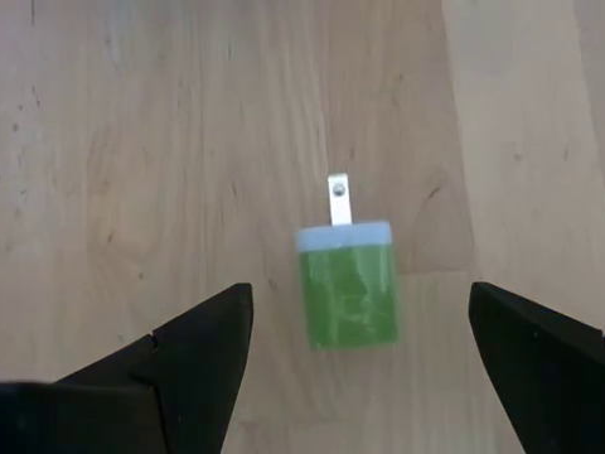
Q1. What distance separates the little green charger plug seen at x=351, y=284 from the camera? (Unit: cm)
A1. ~11.5 cm.

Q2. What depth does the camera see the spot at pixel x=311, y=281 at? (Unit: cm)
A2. ~11.8 cm.

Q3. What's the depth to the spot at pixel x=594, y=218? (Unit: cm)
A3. ~13.5 cm.

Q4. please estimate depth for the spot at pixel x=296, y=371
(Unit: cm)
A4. ~14.1 cm.

